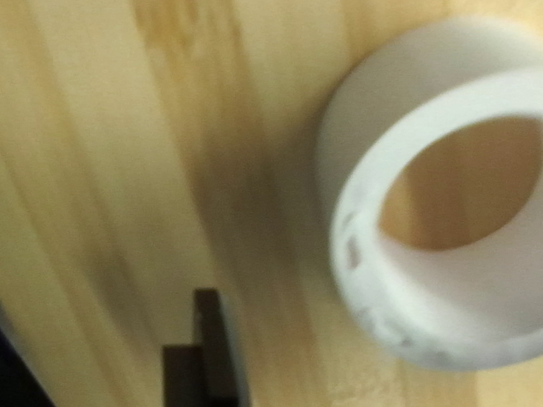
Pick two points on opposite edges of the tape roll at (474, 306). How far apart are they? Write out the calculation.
Actual size ≈ 7.3 cm
Edge pixels: (466, 17), (524, 359)
Size in the image = √((524 - 466)² + (359 - 17)²) = 347 px
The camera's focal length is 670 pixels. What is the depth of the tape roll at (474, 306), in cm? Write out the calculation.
Distance from the camera = focal length · actual size / size in the image = 670 · 7.3 / 347 = 14.1 cm
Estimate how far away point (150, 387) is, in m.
0.212
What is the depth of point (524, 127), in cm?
15.7
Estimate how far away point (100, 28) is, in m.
0.149
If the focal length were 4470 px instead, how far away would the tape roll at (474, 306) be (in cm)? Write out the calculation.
Distance from the camera = focal length · actual size / size in the image = 4470 · 7.3 / 347 = 94.0 cm
